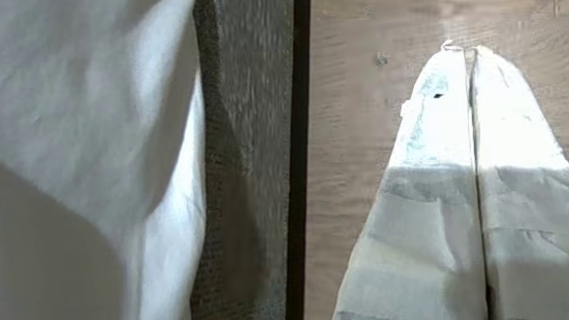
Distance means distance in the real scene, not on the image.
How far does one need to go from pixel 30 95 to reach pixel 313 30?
0.472 meters

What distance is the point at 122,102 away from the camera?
26.7cm

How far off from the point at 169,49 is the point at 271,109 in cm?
17.3

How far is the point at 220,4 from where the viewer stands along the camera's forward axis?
0.367 m

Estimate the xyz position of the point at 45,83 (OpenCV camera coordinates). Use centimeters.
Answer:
(-7.9, -2.7, 22.9)

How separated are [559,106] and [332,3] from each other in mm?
263

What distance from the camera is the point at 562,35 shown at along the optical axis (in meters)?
0.600

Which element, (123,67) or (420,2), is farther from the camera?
(420,2)

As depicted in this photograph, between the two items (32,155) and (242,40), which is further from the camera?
(242,40)

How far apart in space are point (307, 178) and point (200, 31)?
32.3cm

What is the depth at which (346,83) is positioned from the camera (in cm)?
65.4

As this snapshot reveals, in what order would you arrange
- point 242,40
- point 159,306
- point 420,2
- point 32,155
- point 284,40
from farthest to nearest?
point 420,2, point 284,40, point 242,40, point 159,306, point 32,155

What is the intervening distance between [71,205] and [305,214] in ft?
1.388

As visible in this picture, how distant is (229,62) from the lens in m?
0.383

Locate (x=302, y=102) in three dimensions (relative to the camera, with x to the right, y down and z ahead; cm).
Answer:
(2.0, -6.0, 66.3)

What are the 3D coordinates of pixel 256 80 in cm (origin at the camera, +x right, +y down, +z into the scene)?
(-1.8, -5.5, 43.7)

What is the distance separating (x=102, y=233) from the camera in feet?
0.853

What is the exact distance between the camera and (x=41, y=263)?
22.6 cm

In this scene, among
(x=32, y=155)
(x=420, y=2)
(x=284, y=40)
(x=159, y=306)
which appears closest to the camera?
(x=32, y=155)

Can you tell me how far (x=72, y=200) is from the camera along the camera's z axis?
0.804 feet

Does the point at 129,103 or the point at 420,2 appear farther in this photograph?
the point at 420,2

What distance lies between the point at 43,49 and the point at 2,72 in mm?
20

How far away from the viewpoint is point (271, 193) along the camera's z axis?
47.4cm
